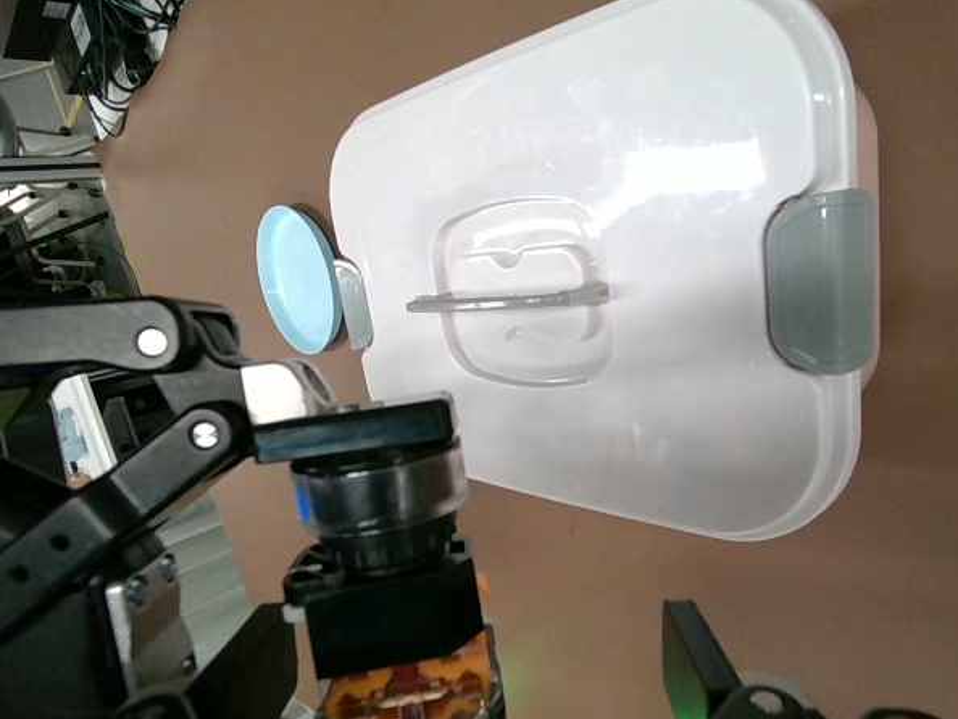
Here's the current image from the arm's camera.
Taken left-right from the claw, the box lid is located 6.7 cm to the right.
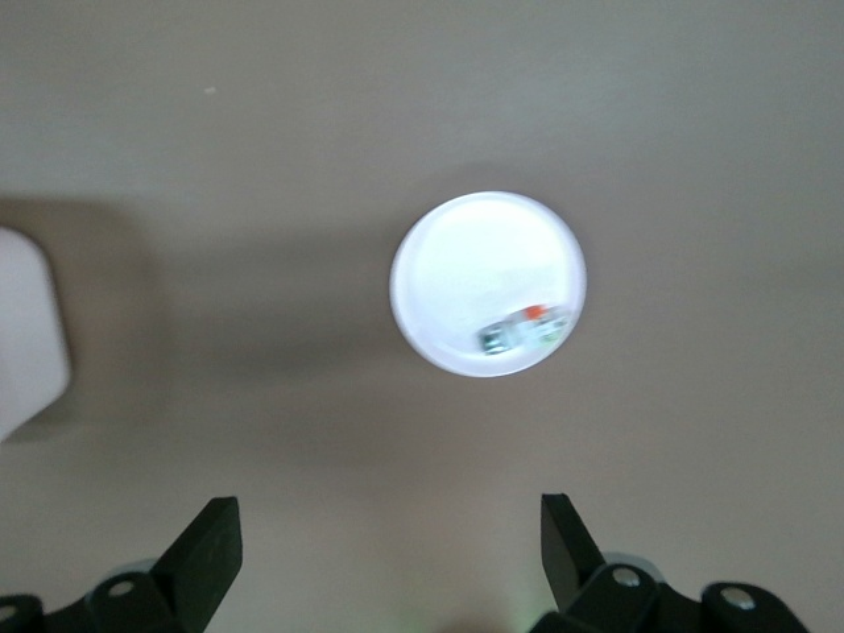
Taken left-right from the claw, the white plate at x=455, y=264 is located 4.4 cm to the right.
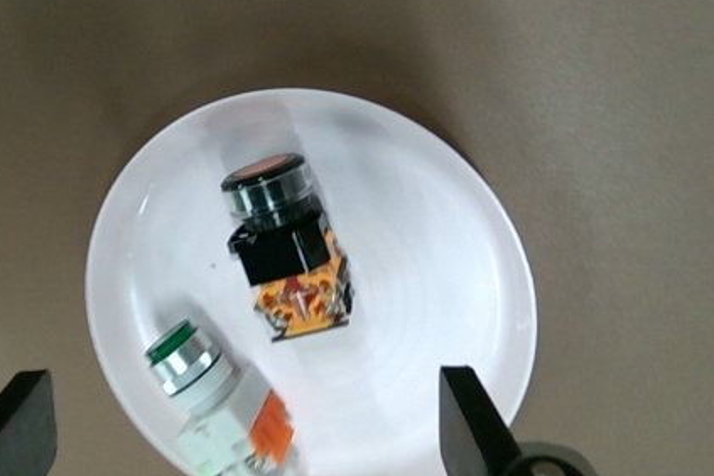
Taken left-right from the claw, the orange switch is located 1.0 cm to the right.
